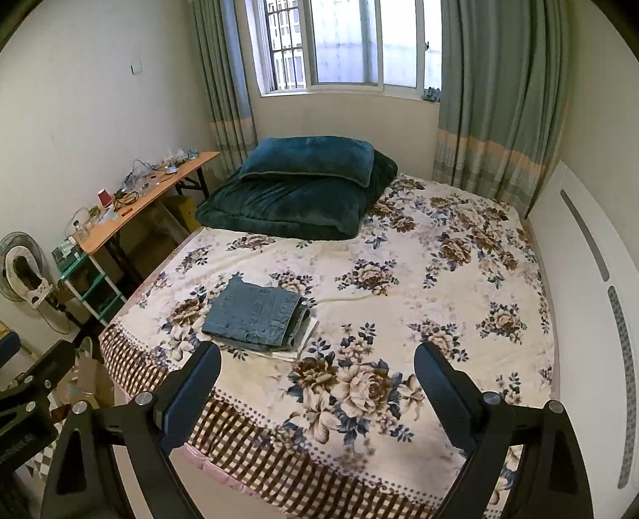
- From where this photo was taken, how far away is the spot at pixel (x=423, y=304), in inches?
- Roughly 34.2 inches from the viewpoint.
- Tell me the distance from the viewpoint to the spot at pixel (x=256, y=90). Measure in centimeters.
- That's 175.4 centimeters.
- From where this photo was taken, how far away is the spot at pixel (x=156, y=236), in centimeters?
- 177.4 centimeters from the camera.
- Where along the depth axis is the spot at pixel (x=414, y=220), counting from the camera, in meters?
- Roughly 1.190 meters from the viewpoint.
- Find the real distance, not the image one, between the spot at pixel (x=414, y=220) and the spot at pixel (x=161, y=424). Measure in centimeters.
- My estimate is 126.5 centimeters.
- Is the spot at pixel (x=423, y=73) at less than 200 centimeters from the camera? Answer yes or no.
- yes
